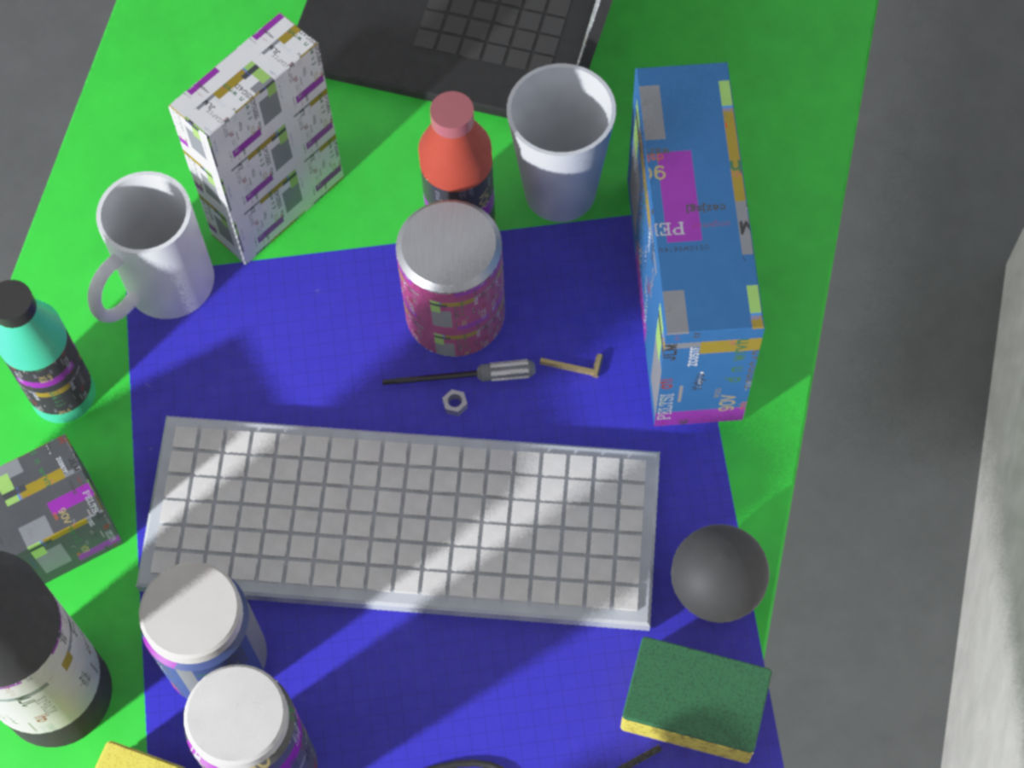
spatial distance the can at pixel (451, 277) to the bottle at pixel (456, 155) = 0.09 metres
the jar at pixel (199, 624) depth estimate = 1.18 metres
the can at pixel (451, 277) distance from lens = 1.28 metres
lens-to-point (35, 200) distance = 2.46 metres
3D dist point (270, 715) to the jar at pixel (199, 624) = 0.10 metres
